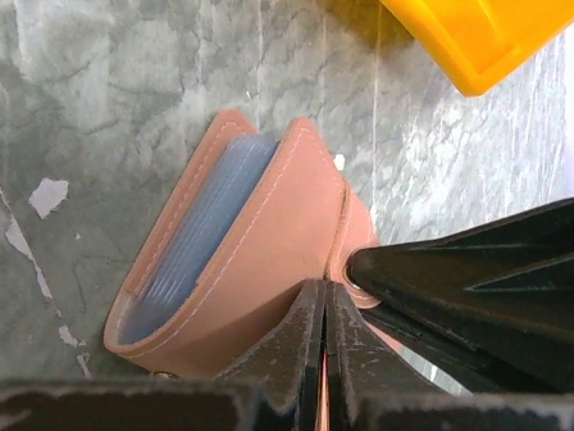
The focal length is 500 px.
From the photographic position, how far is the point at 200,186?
0.448ft

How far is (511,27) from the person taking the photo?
0.210m

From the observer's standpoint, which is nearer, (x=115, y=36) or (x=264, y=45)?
(x=115, y=36)

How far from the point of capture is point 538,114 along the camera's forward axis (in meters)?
0.456

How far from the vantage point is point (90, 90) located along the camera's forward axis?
11.6cm

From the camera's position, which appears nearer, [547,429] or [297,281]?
[547,429]

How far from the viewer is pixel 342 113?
19.6 cm

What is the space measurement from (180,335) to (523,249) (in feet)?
0.340

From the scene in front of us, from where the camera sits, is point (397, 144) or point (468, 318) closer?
point (468, 318)

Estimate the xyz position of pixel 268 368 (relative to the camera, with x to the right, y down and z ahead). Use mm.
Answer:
(-3, 25, 81)

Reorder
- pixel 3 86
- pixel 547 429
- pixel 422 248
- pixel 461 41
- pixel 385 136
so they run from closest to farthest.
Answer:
pixel 547 429
pixel 3 86
pixel 422 248
pixel 461 41
pixel 385 136

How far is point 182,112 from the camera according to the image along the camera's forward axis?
0.136m

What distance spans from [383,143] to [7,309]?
16.2 centimetres

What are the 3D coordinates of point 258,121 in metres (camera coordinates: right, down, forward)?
(-0.009, -0.029, 0.159)

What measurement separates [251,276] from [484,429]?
10.0cm

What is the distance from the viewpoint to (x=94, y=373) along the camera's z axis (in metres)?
0.120

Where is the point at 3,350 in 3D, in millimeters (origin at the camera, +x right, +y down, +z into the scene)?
(-57, 27, 105)

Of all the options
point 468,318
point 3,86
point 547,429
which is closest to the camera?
point 547,429

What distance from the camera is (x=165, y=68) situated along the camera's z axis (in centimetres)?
13.1

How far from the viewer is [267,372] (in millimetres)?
79

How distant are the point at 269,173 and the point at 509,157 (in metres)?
0.315

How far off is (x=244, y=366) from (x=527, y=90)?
42.1cm

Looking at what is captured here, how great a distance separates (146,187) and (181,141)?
1.6cm
